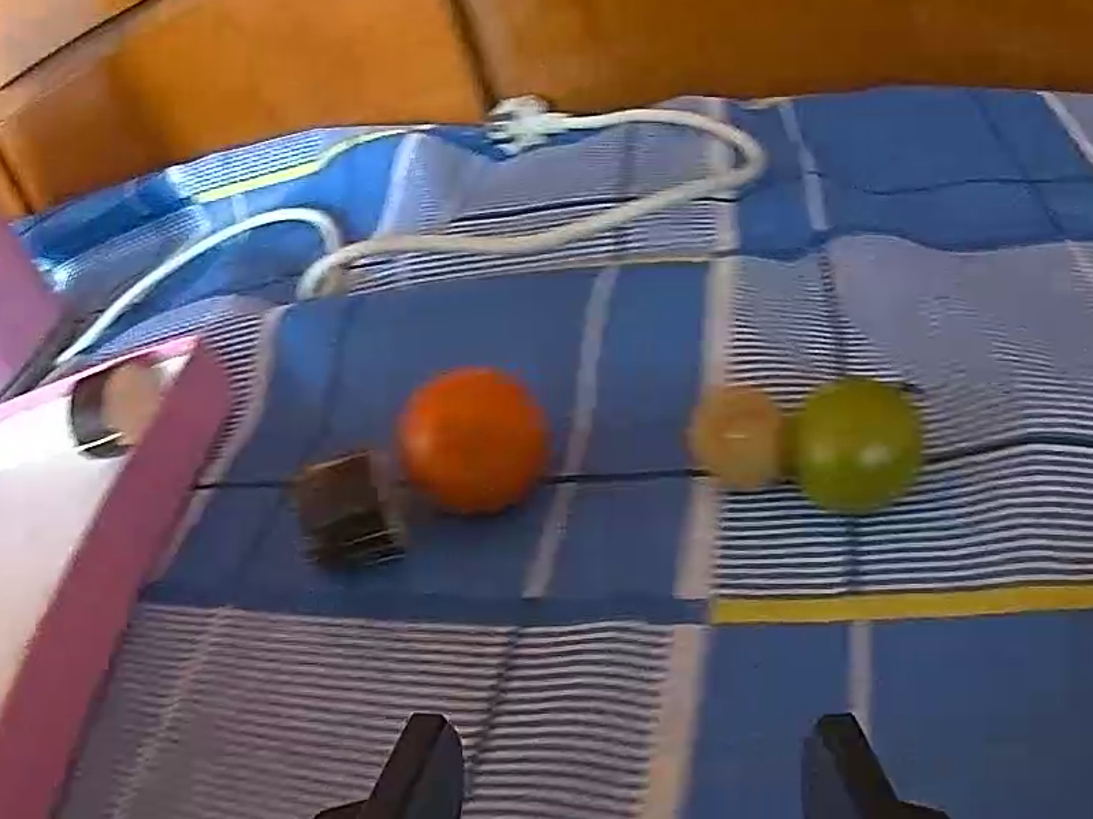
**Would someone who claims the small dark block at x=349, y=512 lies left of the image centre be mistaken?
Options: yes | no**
no

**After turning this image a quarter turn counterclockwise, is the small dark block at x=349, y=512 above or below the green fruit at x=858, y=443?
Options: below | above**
below

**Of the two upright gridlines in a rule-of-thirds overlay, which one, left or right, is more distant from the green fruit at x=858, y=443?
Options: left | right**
left

